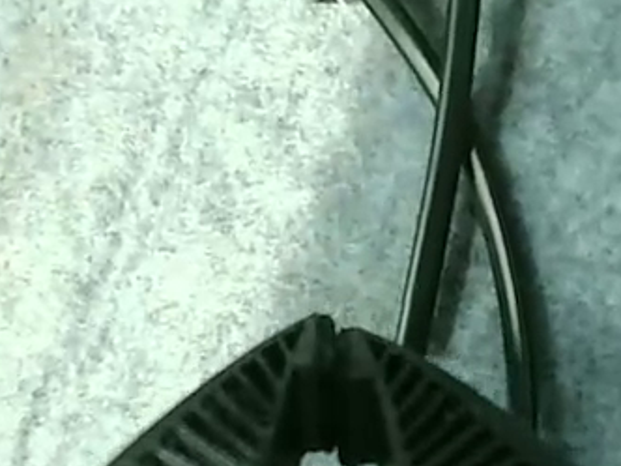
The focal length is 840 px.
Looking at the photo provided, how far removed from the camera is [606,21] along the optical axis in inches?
5.36

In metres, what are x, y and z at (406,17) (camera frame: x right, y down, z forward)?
(0.017, -0.037, 0.144)

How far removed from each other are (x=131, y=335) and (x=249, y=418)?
76 millimetres

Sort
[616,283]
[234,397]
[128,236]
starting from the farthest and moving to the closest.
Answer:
[128,236], [616,283], [234,397]

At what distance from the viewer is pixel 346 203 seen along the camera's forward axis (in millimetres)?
157

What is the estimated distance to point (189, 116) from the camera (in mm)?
177

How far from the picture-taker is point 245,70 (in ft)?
0.565

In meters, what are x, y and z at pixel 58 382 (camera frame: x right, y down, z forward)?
(-0.051, 0.030, 0.183)

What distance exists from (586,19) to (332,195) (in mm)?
56

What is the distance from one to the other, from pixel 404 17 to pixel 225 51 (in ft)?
0.151

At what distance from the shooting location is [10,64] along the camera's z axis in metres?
0.204

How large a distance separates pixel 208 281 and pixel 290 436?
6.5 centimetres

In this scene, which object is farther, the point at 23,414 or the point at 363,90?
the point at 23,414

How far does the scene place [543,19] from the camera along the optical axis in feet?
0.464

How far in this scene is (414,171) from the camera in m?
0.151

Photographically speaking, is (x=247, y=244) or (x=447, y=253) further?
(x=247, y=244)

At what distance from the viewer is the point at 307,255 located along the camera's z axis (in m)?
0.159
